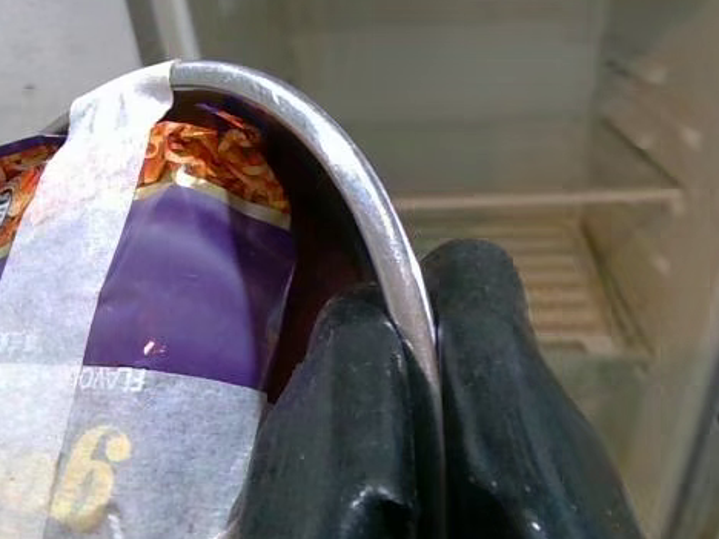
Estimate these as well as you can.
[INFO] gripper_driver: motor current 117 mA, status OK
I need to know which is nearer the camera, the point at <128, 111> or the taped purple snack packet at pixel <105, 357>. The taped purple snack packet at pixel <105, 357>
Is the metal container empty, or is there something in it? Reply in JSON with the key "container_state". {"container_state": "has something in it"}
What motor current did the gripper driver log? 117 mA
Checking: how far is the point at <45, 106> from my camera right now? 89.1 centimetres
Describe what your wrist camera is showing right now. Two black gripper fingers straddle the shiny metal rim of a round container holding a purple and orange snack packet with pale tape across it, with an empty-looking shelved compartment blurred behind.
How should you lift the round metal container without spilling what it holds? Grip the rim firmly and raise it slowly, keeping it level.
